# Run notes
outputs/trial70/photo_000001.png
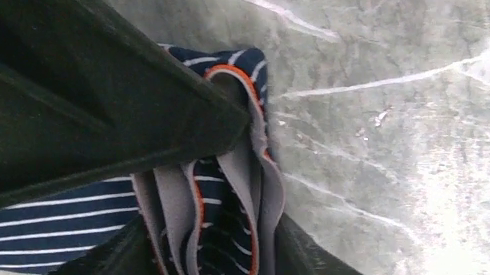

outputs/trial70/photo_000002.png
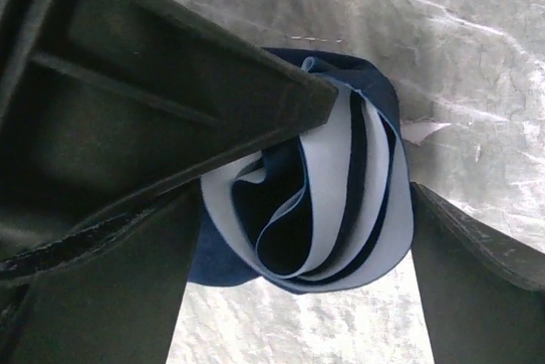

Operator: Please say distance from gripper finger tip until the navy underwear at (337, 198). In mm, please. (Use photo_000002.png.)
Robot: approximately 18 millimetres
